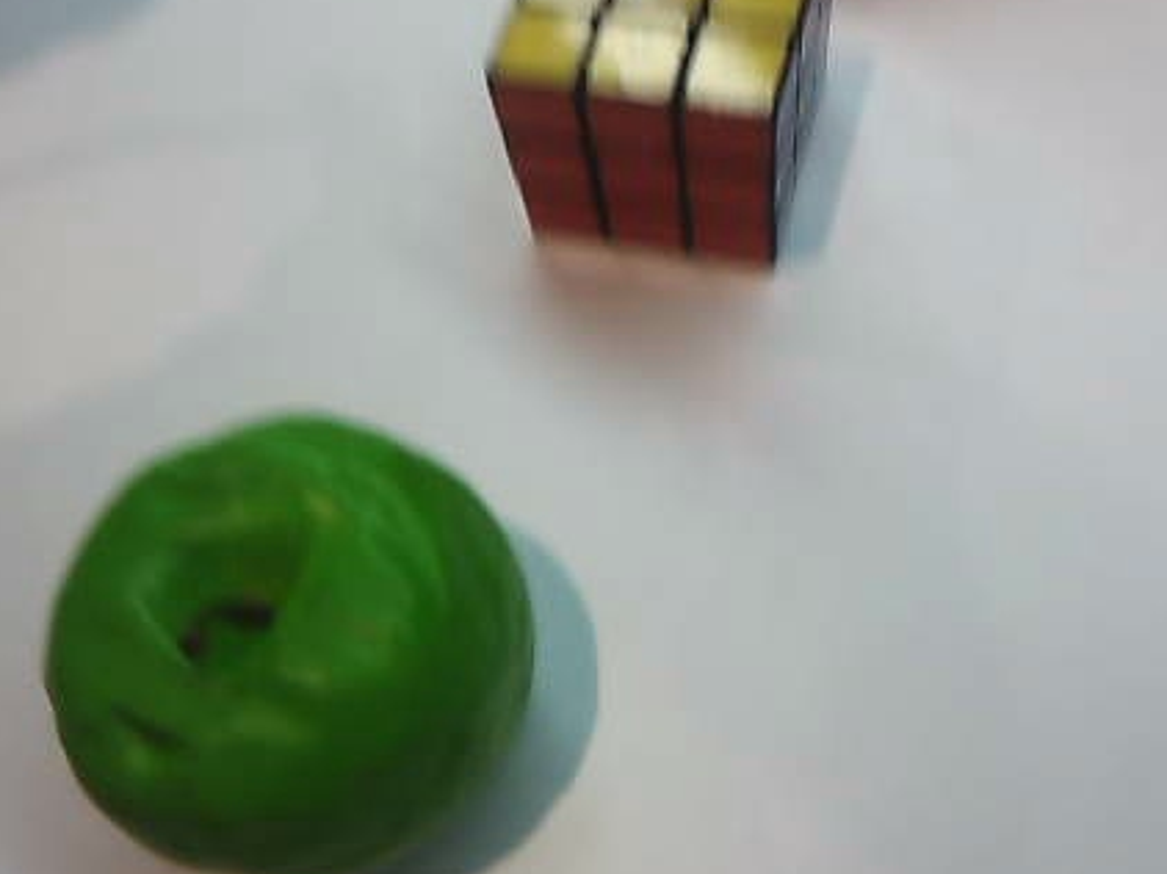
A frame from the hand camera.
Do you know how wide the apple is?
Roughly 0.076m.

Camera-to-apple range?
Depth: 0.188m.

